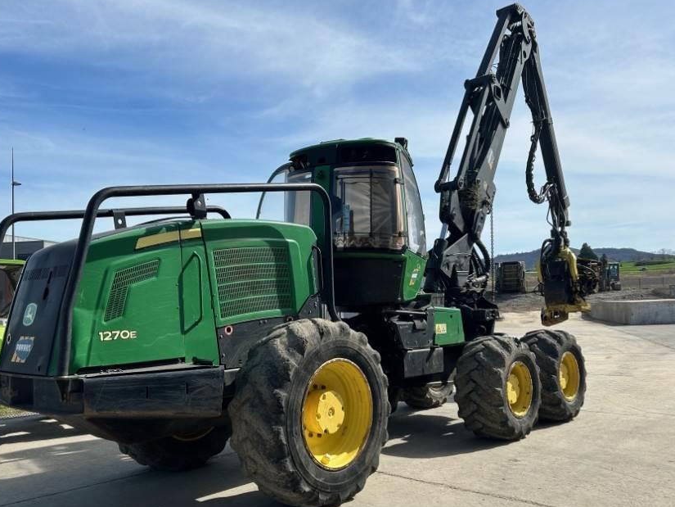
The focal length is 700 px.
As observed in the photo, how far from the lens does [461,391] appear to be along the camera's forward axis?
280 inches

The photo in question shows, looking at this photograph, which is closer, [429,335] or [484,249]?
[429,335]

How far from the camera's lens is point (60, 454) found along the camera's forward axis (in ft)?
24.8

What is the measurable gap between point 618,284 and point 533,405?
3876cm

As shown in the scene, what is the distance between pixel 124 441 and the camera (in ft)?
16.2

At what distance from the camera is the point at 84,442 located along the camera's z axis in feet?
26.8

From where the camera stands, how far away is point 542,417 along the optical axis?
27.0ft

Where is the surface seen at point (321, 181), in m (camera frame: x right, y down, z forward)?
(-0.16, -0.72, 7.01)

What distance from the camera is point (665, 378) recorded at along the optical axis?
1236 centimetres

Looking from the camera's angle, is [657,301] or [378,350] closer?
[378,350]

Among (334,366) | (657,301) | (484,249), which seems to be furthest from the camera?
(657,301)

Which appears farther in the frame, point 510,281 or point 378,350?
point 510,281

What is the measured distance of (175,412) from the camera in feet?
14.9

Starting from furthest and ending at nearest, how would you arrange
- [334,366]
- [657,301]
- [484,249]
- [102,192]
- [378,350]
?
[657,301] > [484,249] > [378,350] > [334,366] > [102,192]

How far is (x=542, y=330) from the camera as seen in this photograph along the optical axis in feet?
28.8

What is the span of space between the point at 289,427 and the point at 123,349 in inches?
48.0

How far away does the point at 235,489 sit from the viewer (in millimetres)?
5753

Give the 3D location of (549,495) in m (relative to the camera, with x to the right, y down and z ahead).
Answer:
(1.60, 1.82, 5.24)

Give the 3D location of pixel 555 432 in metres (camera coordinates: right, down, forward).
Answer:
(2.44, 2.00, 7.79)

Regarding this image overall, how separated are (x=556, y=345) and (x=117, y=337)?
564 centimetres

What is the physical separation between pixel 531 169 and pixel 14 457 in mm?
8738

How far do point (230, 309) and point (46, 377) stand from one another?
138 cm

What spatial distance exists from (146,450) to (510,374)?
3.86 metres
